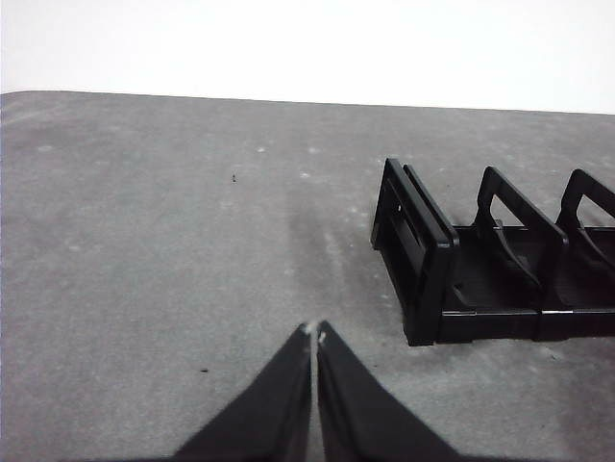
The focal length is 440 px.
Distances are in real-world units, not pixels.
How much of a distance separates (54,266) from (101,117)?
33.2 cm

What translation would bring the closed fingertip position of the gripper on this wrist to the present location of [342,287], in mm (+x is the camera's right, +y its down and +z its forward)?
(20, 12, 202)

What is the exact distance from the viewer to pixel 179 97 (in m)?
0.69

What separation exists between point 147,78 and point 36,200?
344mm

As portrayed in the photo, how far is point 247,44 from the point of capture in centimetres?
65.7

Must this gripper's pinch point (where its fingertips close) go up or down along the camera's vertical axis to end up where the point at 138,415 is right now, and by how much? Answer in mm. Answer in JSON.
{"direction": "down", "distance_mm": 66}

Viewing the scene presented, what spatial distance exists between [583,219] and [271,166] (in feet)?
1.09

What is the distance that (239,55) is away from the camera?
2.184ft

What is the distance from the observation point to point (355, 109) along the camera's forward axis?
70.5 cm

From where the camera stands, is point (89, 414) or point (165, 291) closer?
point (89, 414)

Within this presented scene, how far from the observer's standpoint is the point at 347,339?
282mm

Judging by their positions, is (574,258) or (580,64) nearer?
(574,258)

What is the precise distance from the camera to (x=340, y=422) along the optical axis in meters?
0.08

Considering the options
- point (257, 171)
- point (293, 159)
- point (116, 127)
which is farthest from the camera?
point (116, 127)

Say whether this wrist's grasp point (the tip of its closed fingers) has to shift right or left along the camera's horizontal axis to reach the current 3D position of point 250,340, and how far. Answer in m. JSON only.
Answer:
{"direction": "left", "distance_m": 0.042}

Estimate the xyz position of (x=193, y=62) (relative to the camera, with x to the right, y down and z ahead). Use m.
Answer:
(-0.184, -0.257, 0.666)

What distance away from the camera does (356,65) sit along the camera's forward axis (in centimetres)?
68.9

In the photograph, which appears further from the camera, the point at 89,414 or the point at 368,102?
the point at 368,102

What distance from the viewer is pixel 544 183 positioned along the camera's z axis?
0.51 metres

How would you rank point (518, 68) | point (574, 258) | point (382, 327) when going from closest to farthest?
point (382, 327) → point (574, 258) → point (518, 68)

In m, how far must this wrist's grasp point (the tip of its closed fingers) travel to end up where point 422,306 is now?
0.16

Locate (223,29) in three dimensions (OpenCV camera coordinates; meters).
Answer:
(-0.134, -0.296, 0.643)

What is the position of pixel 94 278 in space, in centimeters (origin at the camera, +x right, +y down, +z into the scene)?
(-15.8, 3.4, 31.5)

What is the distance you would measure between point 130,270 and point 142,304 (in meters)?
0.04

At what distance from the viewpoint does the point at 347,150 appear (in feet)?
1.82

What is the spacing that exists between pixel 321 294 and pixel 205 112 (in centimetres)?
42.5

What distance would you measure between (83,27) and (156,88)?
0.12m
